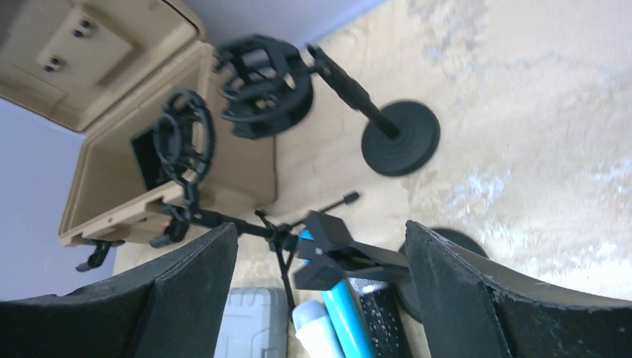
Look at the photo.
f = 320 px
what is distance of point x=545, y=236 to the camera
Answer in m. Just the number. 0.316
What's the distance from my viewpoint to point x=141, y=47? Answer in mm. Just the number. 547
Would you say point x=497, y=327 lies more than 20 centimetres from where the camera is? no
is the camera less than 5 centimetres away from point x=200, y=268 no
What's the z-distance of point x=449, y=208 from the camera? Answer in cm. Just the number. 37.8
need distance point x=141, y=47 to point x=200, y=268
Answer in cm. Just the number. 58.9
